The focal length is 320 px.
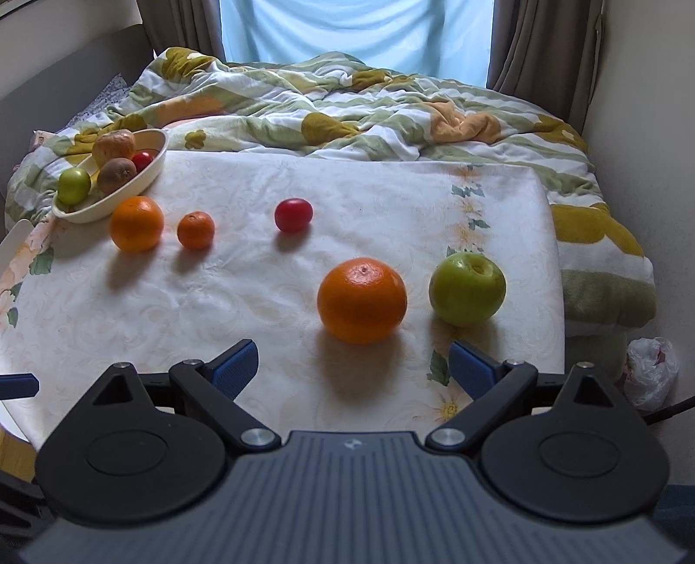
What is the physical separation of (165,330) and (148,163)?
25.5cm

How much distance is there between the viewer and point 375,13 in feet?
3.573

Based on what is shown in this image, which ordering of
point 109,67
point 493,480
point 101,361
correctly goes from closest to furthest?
1. point 493,480
2. point 101,361
3. point 109,67

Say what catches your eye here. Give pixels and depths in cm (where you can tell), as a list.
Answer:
- red fruit [293,214]: 26.7 cm
- green apple [467,289]: 19.0 cm
- small mandarin [196,230]: 25.4 cm
- big orange [362,300]: 18.9 cm
- plastic bag [652,373]

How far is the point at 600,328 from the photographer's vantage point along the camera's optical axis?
0.370 meters

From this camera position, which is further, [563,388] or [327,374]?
[327,374]

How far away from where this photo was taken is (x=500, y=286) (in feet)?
0.615

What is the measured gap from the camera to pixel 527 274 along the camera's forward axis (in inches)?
9.18

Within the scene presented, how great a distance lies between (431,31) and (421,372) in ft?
4.737

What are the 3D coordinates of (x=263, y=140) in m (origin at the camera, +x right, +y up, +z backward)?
(-0.216, 0.309, -0.732)

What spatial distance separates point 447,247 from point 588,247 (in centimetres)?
29.5

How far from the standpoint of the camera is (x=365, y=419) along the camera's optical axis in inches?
6.99

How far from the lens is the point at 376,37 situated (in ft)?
3.862

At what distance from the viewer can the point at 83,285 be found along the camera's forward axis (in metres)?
0.244

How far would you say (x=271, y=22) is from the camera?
120.4 centimetres

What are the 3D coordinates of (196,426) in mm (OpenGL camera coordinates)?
(-32, -33, -56)

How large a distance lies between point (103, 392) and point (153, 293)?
199 mm

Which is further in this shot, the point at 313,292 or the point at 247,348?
the point at 313,292
